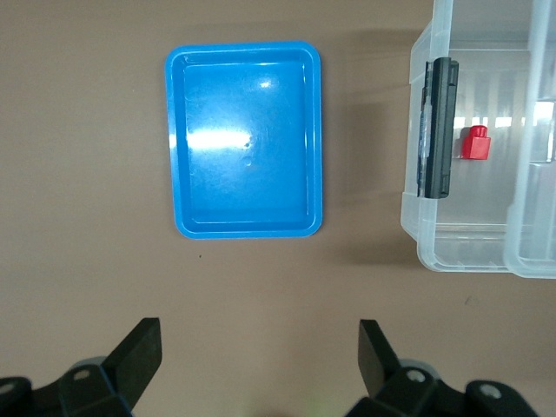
Input: Roughly how far is the blue tray at (245,142) from the spot at pixel (189,95) in the actual scene? Report lengths in mm. Roughly is fine. Leave out the unit.
Output: 129
Input: Estimate how far from the lens the spot at pixel (252,59) is. Report lengths in mm. Roughly is fine. Leave out the unit.
Output: 584
Input: From where this photo was taken, how far away is the blue tray at (245,142)? Report lengths in mm. Roughly is fine. Leave out the unit.
Output: 611
Input: Let me know the depth of the red block at (475,143). Report lengths in mm. Roughly is fine. Leave out the unit.
Output: 566
Input: what is distance between the spot at pixel (30,186) and the red block at (475,143)
Report lengths in mm. Roughly is fine. Leave out the unit.
Output: 807
Input: How far away from the viewer does the spot at pixel (235,112) sit? Report lengths in mm. Roughly is fine. Leave out the unit.
Output: 604
Input: Say the depth of the spot at pixel (161,57). Report lengths in mm. Roughly is fine. Leave out the unit.
Output: 591
